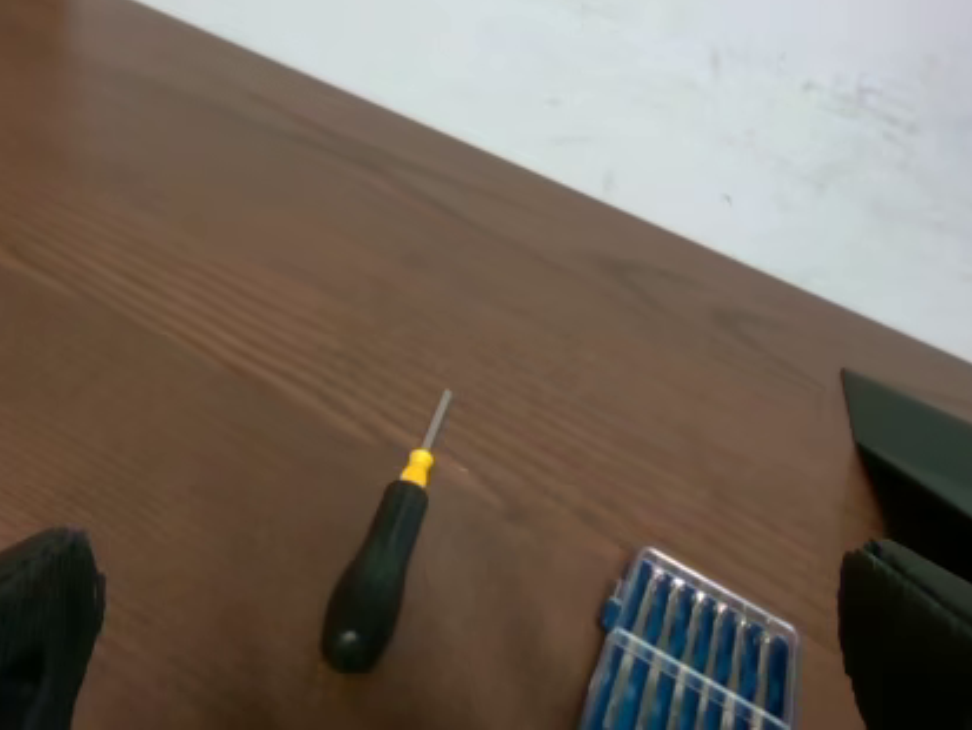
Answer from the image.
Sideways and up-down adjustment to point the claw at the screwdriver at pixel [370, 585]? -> The offset is 3.5 cm to the left and 12.6 cm down.
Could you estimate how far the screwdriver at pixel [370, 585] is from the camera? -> Maybe 25.9 cm.
